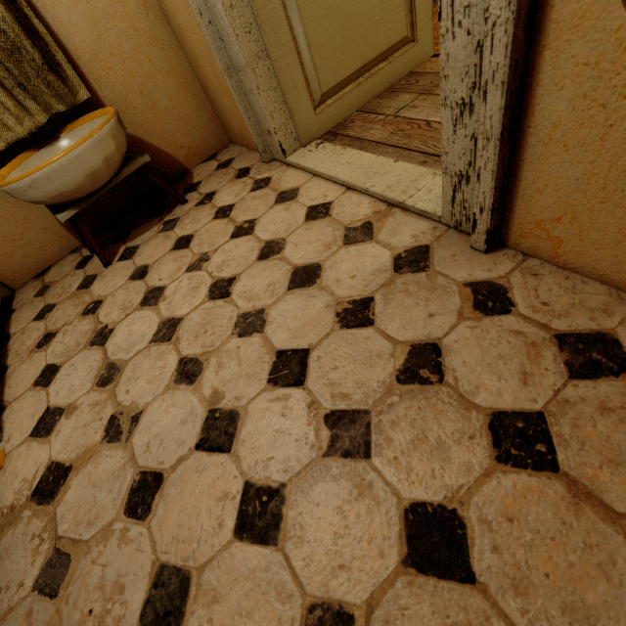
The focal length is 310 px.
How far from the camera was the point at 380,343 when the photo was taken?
94cm

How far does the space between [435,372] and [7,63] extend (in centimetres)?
242

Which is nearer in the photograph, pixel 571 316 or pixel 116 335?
pixel 571 316

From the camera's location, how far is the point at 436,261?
1.06 metres

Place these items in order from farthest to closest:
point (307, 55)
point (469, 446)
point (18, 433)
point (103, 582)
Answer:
point (307, 55) → point (18, 433) → point (103, 582) → point (469, 446)

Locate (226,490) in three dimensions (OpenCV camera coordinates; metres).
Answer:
(-0.23, 0.47, 0.83)

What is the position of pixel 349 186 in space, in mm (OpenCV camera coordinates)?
(174, -600, 1481)

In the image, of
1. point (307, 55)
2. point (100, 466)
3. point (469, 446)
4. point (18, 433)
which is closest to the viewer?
point (469, 446)

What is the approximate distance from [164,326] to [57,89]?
1.49 m

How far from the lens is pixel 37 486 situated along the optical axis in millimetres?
1051

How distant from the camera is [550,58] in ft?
2.02

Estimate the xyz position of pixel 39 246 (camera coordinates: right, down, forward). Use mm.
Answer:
(-1791, -433, 2051)

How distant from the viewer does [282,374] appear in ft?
3.26

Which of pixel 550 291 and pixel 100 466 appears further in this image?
pixel 100 466

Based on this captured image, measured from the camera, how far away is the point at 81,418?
1.17 meters

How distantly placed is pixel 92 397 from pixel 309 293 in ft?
3.08

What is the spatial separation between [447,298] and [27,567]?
1447mm

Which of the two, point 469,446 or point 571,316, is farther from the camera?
point 571,316

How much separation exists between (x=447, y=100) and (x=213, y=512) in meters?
1.24

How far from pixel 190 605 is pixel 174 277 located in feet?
4.08

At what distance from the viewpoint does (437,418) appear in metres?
0.77

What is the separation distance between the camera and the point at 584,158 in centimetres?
68

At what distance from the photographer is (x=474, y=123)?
810 mm
